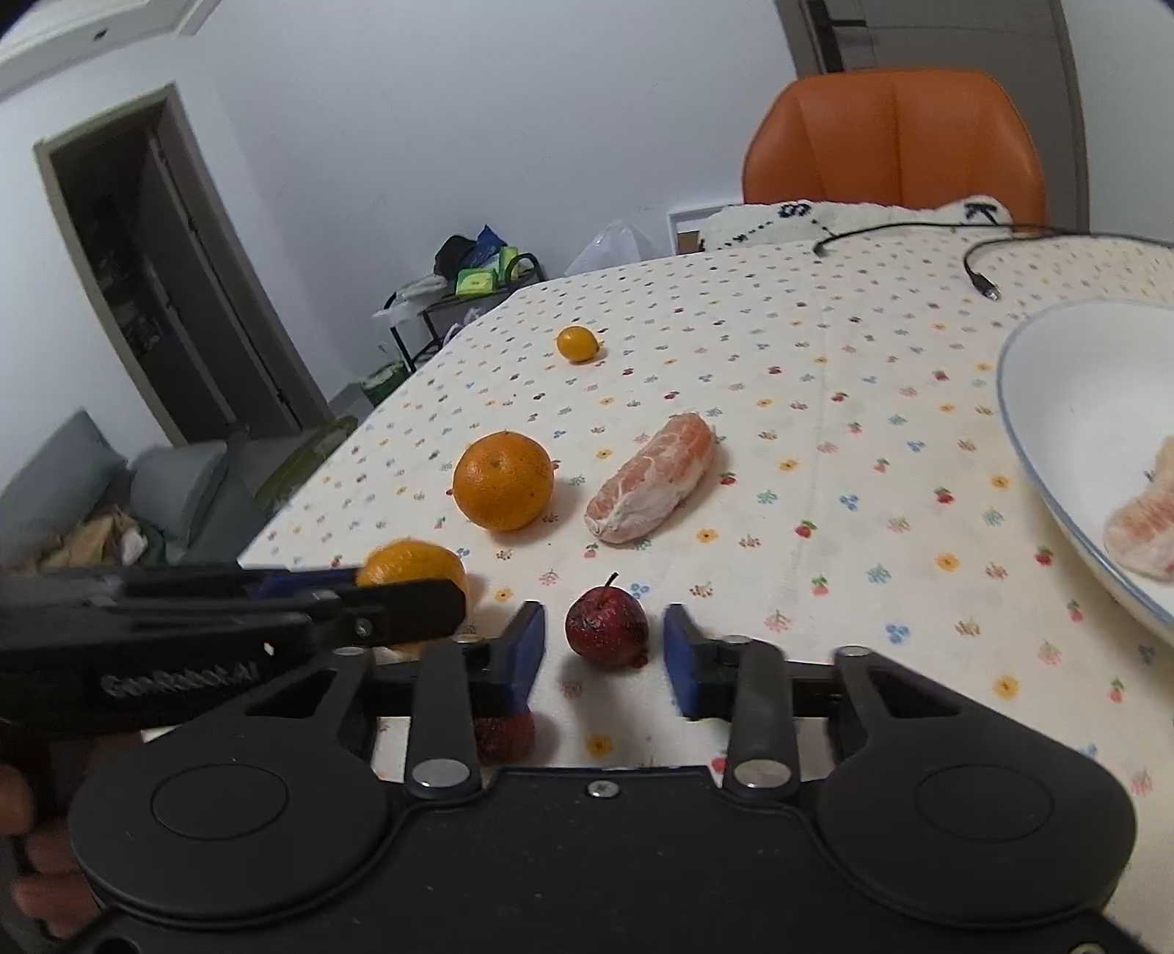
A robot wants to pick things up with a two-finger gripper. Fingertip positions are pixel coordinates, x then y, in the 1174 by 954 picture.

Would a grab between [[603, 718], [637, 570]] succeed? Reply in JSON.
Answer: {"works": true}

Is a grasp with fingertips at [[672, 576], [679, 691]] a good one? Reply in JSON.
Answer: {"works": false, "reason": "slips"}

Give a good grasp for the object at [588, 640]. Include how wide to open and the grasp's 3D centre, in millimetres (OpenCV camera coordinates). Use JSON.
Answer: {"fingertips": [[602, 718], [617, 572]], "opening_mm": 57, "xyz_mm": [2, 49, 170]}

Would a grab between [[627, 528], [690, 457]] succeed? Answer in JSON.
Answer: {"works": false, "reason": "too_narrow"}

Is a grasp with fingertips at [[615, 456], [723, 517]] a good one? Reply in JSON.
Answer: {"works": true}

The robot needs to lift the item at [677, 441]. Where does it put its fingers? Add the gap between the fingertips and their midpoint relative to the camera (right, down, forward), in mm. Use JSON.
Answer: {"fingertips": [[617, 458], [720, 520]], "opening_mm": 66, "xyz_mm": [24, 1, 220]}

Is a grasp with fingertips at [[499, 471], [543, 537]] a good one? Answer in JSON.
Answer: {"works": true}

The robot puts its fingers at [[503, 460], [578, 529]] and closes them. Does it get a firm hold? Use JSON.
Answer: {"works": true}

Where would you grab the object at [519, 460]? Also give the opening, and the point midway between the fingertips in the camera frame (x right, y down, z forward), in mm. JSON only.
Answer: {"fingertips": [[448, 537], [579, 467]], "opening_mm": 65, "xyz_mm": [-39, 8, 237]}

